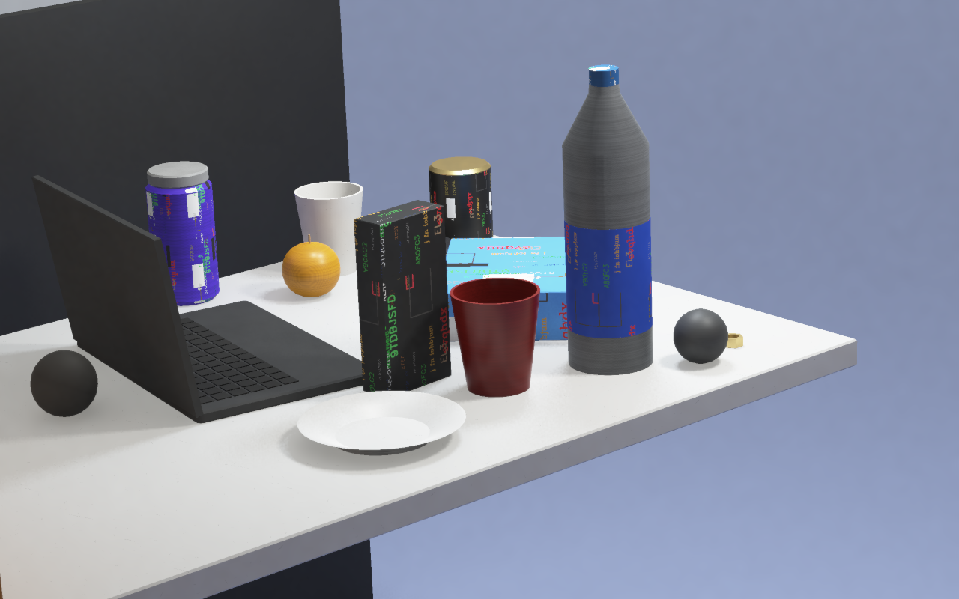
Compute the depth of the point at (415,512) in camera coordinates. [m]
Approx. 2.28 m
What is the distance between the point at (177,344) and the box at (403,296), measured point to point? [m]
Approx. 0.23 m
Is the nut at (735,341) less than 4.7 m out from the lens? Return a boolean.
True
What's the spatial distance between the point at (40,369) and the nut at (735,341)? [m]
Approx. 0.72 m
Roughly how far is the can at (463,195) from the cup at (496,333) in the actual scene? [m]
Approx. 0.49 m
Figure out whether the can at (463,195) or the cup at (496,333) is nearer the camera.
The cup
Give the range difference of the point at (655,490) relative to the point at (493,284). [m]
Approx. 1.39 m
Distance between the point at (257,349) and the point at (655,490) please
[m]
Approx. 1.42 m
